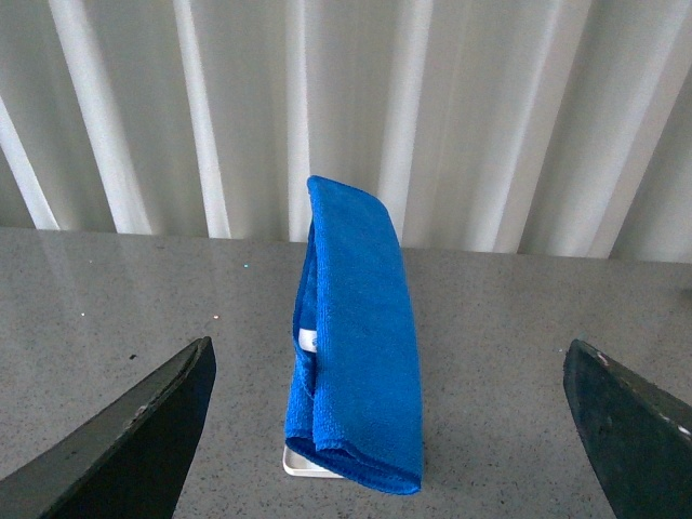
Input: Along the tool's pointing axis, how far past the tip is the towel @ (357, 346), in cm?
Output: 16.4
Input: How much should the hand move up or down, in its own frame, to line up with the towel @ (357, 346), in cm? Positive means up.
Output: -13.7
